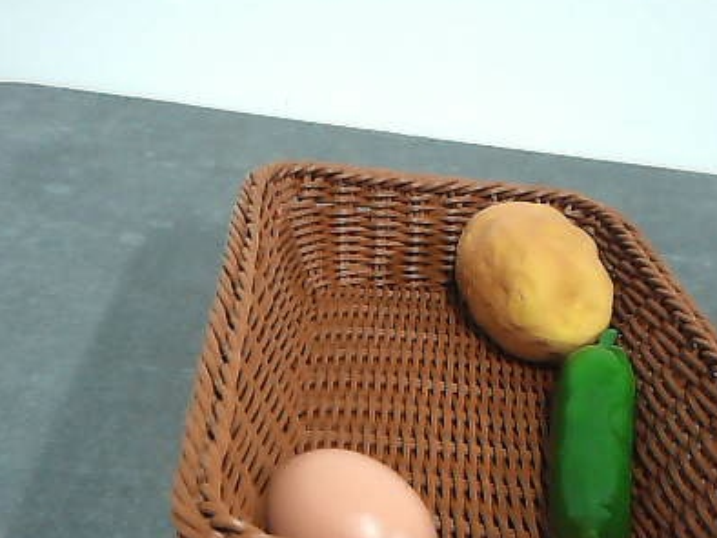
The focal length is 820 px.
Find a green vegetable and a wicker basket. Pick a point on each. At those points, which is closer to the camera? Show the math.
Green vegetable: at (592, 431), depth ≈ 30.2 cm
Wicker basket: at (341, 340), depth ≈ 38.6 cm
Comparison: 30.2 < 38.6
Answer: green vegetable
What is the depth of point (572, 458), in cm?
29.4
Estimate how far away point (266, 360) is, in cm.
30.9
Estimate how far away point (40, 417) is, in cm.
32.6
